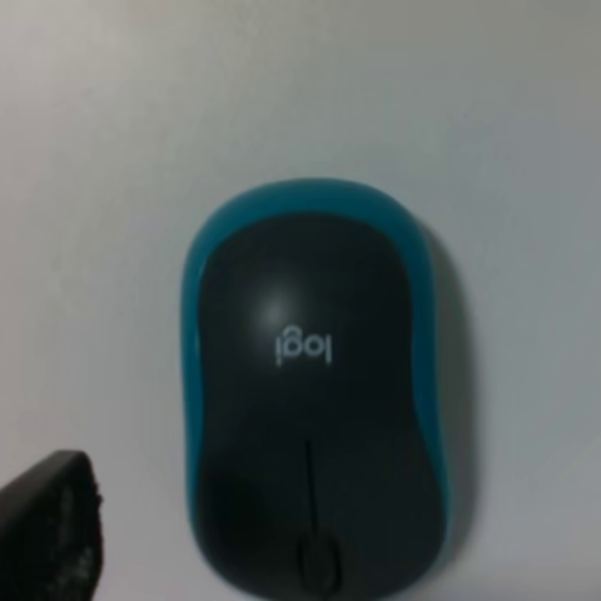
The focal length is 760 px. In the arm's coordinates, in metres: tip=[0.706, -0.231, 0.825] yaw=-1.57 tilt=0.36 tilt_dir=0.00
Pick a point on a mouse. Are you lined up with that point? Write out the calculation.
Mouse: at (314, 387)
Where the gripper would land: (377, 452)
Offset right in the picture ≈ -0.011 m
Offset up in the picture ≈ 0.013 m
Picture right, in the arm's axes = (cos(yaw), sin(yaw)) = (cos(-1.57), sin(-1.57)) = (0.001, -1.000)
Picture up, in the arm's axes = (-sin(yaw), cos(yaw)) = (1.000, 0.001)
Move = offset right × picture right + offset up × picture up = -0.011 × (0.001, -1.000) + 0.013 × (1.000, 0.001) = (0.013, 0.011) m
Target = tip + move = (0.706, -0.231) + (0.013, 0.011) = (0.719, -0.220) m
Length of the move = √(0.013² + 0.011²) = 0.017 m
Lined up (within 0.02 m)? 0.017 < 0.02, so yes
